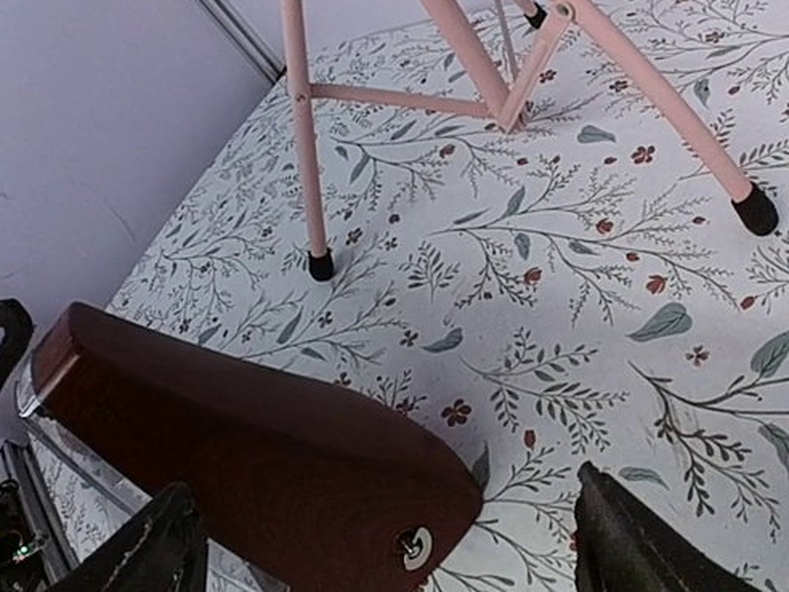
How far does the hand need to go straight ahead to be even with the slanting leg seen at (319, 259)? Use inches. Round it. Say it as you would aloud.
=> Twelve inches.
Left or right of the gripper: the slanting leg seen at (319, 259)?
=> Left.
